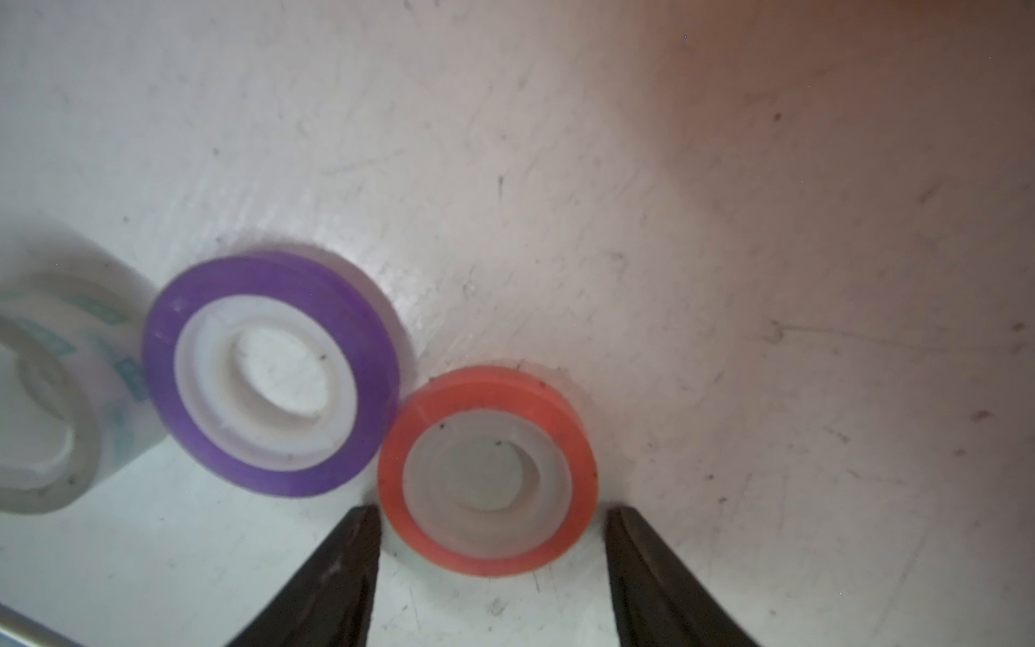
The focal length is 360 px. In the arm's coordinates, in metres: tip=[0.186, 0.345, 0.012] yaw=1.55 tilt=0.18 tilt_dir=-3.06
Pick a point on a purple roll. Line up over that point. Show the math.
Purple roll: at (268, 375)
Where the gripper would land: (505, 528)
Gap right in the picture ≈ -0.058 m
Gap up in the picture ≈ 0.039 m
Picture right, in the arm's axes = (cos(yaw), sin(yaw)) = (cos(1.55), sin(1.55)) = (0.021, 1.000)
Picture up, in the arm's axes = (-sin(yaw), cos(yaw)) = (-1.000, 0.021)
Move = gap right · picture right + gap up · picture up = -0.058 · (0.021, 1.000) + 0.039 · (-1.000, 0.021) = (-0.040, -0.057) m
Goal = tip + move = (0.186, 0.345) + (-0.040, -0.057) = (0.146, 0.288) m
Distance to move = √((-0.040)² + (-0.057)²) = 0.070 m
Lined up already (within 0.02 m)? 0.070 ≥ 0.02, so no
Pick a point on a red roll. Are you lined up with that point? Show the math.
Red roll: at (487, 470)
Where the gripper would land: (505, 528)
Gap right in the picture ≈ -0.005 m
Gap up in the picture ≈ 0.014 m
Picture right, in the arm's axes = (cos(yaw), sin(yaw)) = (cos(1.55), sin(1.55)) = (0.021, 1.000)
Picture up, in the arm's axes = (-sin(yaw), cos(yaw)) = (-1.000, 0.021)
Move = gap right · picture right + gap up · picture up = -0.005 · (0.021, 1.000) + 0.014 · (-1.000, 0.021) = (-0.014, -0.005) m
Goal = tip + move = (0.186, 0.345) + (-0.014, -0.005) = (0.172, 0.340) m
Distance to move = √((-0.014)² + (-0.005)²) = 0.015 m
Lined up (within 0.02 m)? 0.015 < 0.02, so yes
